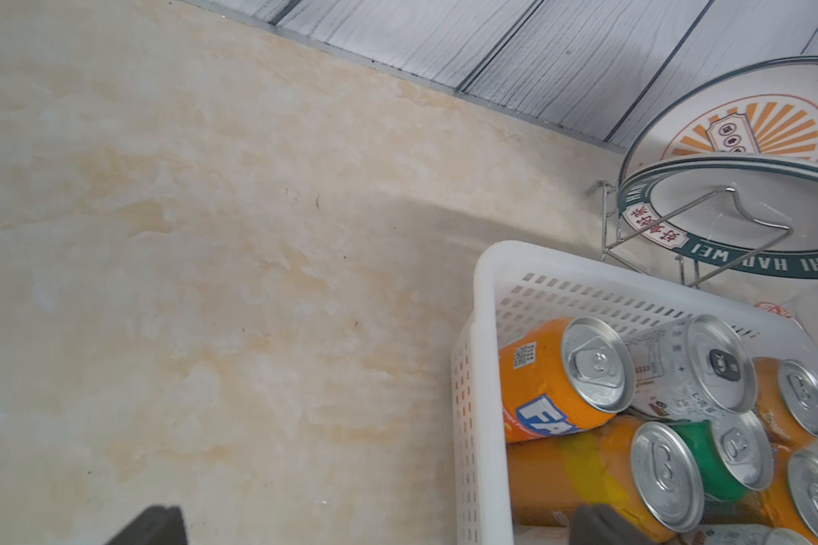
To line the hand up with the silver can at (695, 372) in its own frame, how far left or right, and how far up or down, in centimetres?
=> 18.5cm to the right, 6.4cm down.
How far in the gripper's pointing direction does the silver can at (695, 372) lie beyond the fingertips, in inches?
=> Approximately 4.8in.
